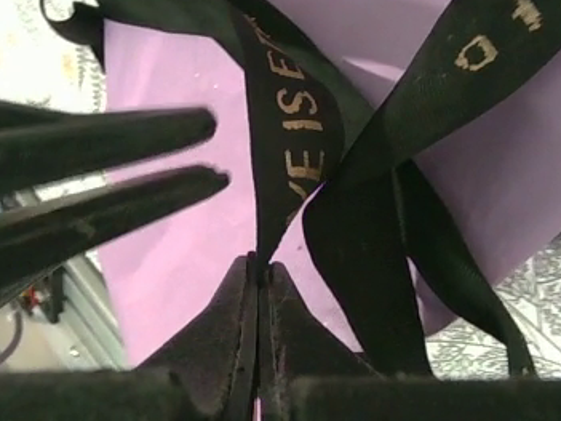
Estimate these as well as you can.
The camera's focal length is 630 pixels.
[INFO] L/R of the narrow black fabric ribbon @ (373,216) w.r.t. gripper: Right
